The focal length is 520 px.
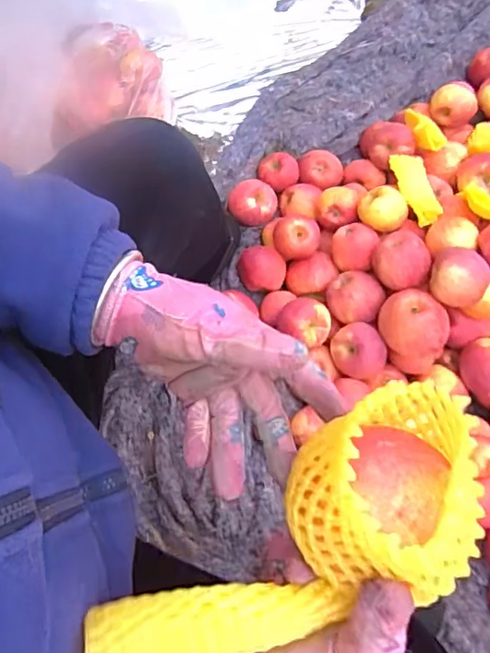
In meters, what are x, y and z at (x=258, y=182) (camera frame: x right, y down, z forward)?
(0.022, -0.257, 0.886)

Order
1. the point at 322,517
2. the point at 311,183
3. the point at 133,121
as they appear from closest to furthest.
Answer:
the point at 322,517 < the point at 133,121 < the point at 311,183

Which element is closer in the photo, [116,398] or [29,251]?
[29,251]

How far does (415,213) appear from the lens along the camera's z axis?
2.690 feet

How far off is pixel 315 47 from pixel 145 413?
83.7 cm

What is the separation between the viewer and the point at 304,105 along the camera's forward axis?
1017 millimetres

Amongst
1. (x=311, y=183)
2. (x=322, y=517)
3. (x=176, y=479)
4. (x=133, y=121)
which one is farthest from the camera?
(x=311, y=183)

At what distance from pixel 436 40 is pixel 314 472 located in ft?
3.757

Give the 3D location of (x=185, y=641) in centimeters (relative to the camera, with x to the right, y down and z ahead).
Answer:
(-3.3, 15.2, 28.8)

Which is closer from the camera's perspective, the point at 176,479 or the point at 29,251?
the point at 29,251

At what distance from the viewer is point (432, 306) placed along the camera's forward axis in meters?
0.747

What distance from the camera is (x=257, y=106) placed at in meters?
1.009

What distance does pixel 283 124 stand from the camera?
1.000 m

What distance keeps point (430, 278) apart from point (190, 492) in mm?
460

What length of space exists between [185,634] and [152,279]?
181 millimetres

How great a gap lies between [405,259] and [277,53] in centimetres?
58.0

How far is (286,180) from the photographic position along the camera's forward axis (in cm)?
93.1

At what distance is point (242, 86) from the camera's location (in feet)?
3.343

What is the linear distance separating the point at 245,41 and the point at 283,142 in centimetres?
27.2

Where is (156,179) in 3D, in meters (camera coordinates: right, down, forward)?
(-0.094, -0.156, 0.518)

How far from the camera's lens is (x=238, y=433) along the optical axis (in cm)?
33.2

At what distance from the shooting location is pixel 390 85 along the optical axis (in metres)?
1.046

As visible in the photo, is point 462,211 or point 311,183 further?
point 311,183
